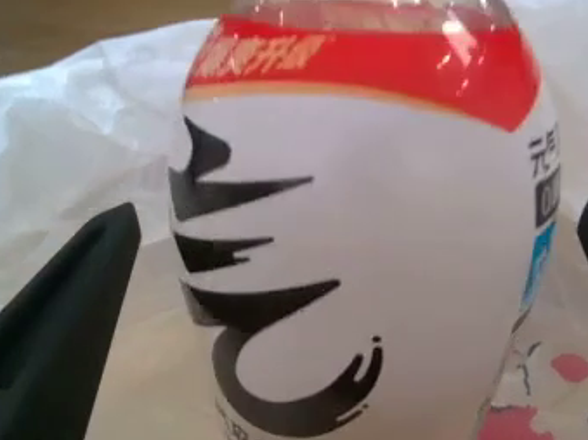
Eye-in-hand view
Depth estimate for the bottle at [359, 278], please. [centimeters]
~7.4cm
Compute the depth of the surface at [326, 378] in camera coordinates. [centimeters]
~8.2cm
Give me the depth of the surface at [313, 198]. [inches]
~2.9in
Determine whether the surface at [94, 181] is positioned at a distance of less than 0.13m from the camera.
no
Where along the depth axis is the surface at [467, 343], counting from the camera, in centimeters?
~8.2cm
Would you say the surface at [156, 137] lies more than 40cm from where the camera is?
no
